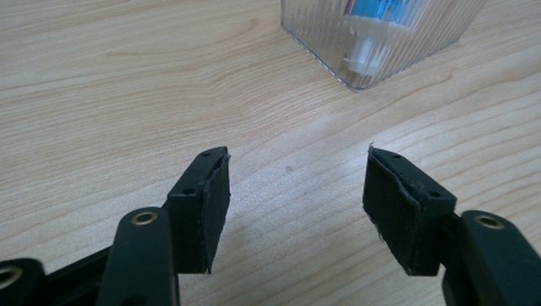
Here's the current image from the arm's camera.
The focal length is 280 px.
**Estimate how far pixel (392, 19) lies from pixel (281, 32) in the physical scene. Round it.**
~8 centimetres

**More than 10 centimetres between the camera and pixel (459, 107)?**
yes

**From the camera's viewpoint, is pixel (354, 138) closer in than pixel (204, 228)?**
no

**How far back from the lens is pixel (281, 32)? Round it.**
~19 centimetres

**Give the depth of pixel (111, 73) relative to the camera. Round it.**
~16 centimetres

